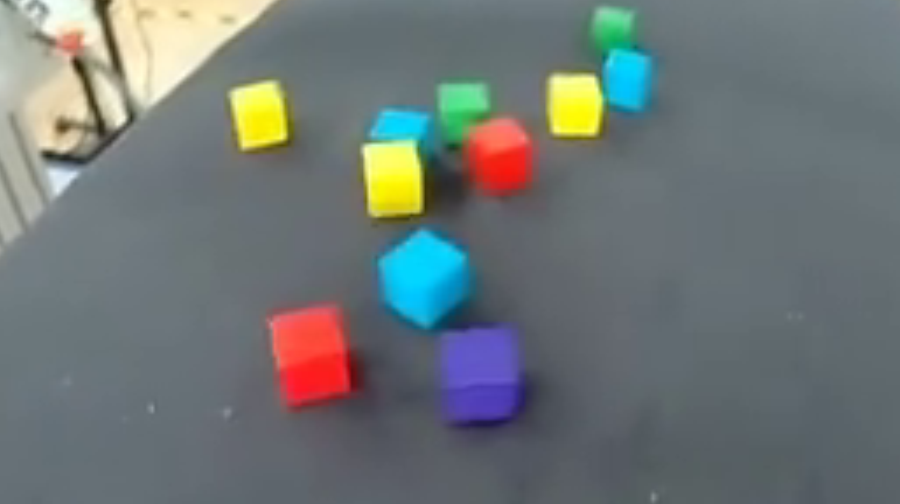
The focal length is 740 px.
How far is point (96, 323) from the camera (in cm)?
38.8
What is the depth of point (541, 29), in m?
0.584
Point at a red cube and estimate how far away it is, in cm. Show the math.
Pixel: (309, 337)
Edges: (301, 309), (322, 401)
Apparent size = √((322 - 301)² + (401 - 309)²) = 94 px
True size ≈ 4.2 cm
Depth = focal length · true size / apparent size = 740 · 4.2 / 94 = 33.1 cm
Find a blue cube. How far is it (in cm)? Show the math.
Pixel: (425, 271)
Edges: (396, 245), (454, 311)
Apparent size = √((454 - 396)² + (311 - 245)²) = 88 px
True size ≈ 4.3 cm
Depth = focal length · true size / apparent size = 740 · 4.3 / 88 = 36.2 cm
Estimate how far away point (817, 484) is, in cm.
27.6
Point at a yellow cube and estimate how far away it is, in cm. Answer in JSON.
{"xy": [260, 110], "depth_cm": 47.5}
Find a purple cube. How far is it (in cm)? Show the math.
Pixel: (478, 355)
Edges: (483, 330), (483, 421)
Apparent size = 421 - 330 = 91 px
True size ≈ 3.9 cm
Depth = focal length · true size / apparent size = 740 · 3.9 / 91 = 31.7 cm
